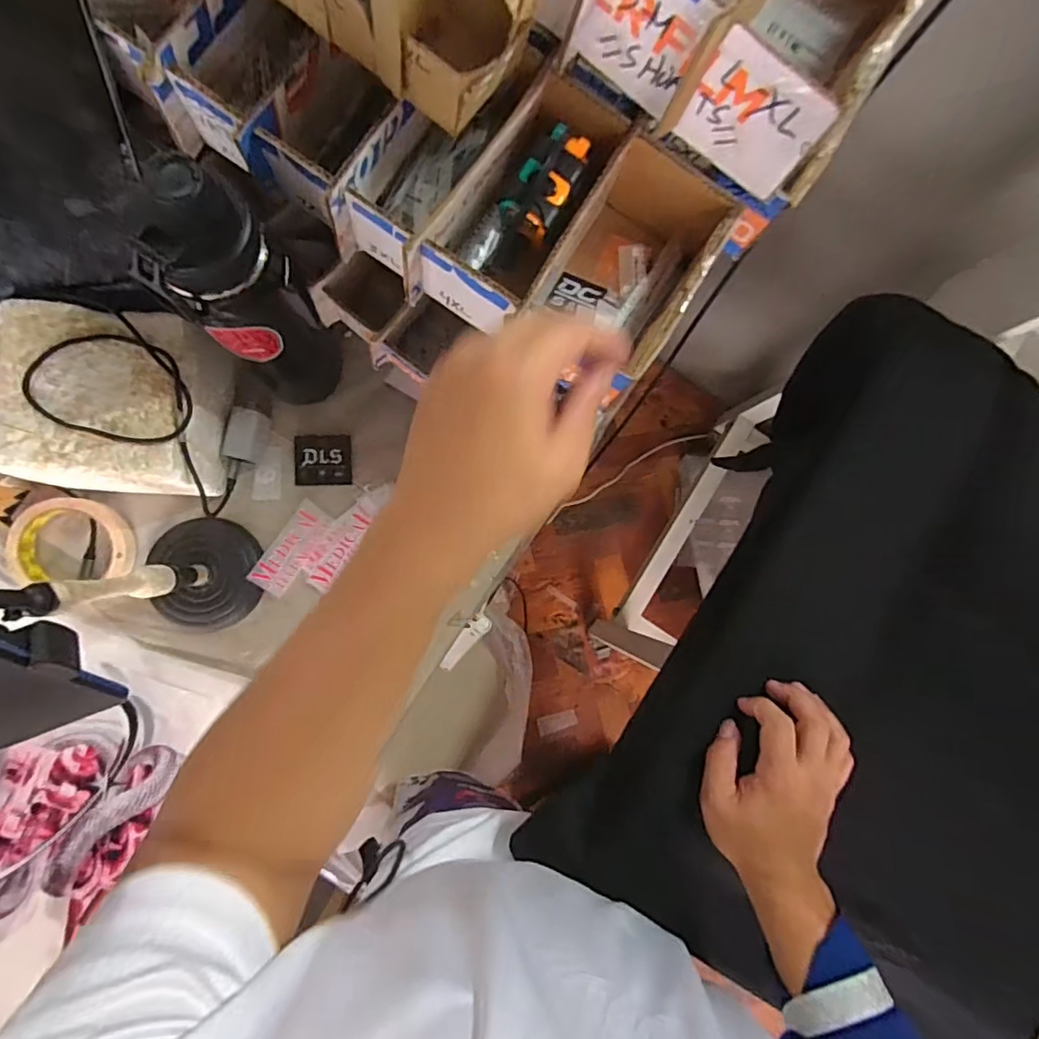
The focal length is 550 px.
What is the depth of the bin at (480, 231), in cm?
37.9
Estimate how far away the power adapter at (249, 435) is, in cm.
52.0
